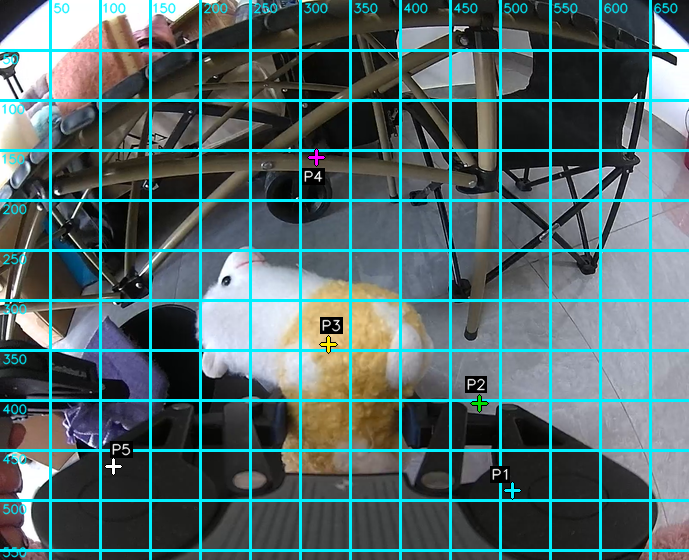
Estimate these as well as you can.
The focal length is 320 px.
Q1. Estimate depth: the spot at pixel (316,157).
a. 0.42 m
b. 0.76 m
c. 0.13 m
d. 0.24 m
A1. d

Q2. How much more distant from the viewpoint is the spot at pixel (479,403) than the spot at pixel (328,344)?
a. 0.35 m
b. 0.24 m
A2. a

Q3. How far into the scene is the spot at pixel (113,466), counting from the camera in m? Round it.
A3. 0.05 m

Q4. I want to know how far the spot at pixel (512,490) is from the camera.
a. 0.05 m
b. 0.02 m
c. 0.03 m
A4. a

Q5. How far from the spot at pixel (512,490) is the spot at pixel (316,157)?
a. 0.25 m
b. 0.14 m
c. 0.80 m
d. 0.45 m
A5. a

